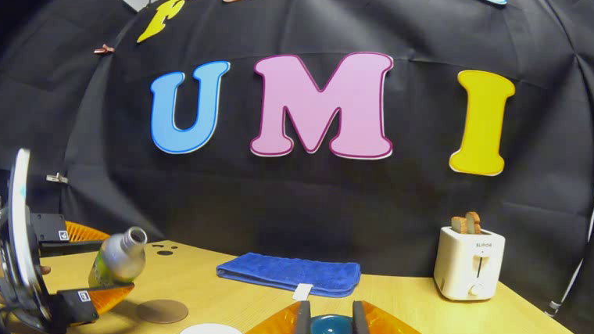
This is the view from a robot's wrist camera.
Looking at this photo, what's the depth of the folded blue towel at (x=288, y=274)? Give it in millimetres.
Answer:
524 mm.
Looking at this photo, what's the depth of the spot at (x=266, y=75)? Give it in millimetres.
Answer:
641 mm.
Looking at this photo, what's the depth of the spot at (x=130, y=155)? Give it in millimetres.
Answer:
827 mm.
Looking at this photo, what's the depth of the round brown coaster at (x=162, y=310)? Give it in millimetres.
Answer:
322 mm.
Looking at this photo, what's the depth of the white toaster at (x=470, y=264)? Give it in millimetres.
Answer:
324 mm.
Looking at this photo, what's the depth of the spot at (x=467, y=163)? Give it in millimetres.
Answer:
461 mm.
